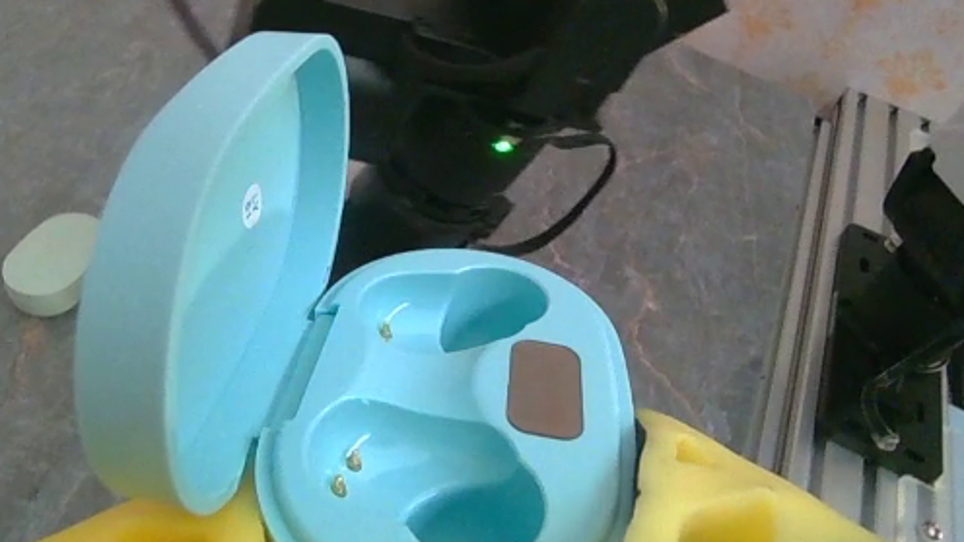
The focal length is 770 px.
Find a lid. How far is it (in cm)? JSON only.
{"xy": [251, 267], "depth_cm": 9.5}
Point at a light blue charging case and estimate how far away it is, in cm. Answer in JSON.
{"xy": [436, 529], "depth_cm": 7.9}
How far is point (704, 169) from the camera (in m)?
0.596
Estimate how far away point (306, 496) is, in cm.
7.1
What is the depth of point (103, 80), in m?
0.538
